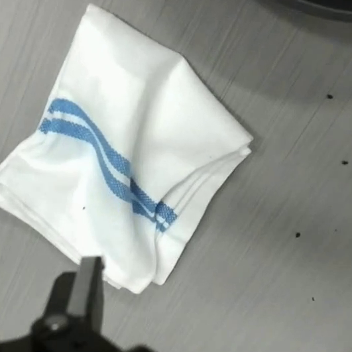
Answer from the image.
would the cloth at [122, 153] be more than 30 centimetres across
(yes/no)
No
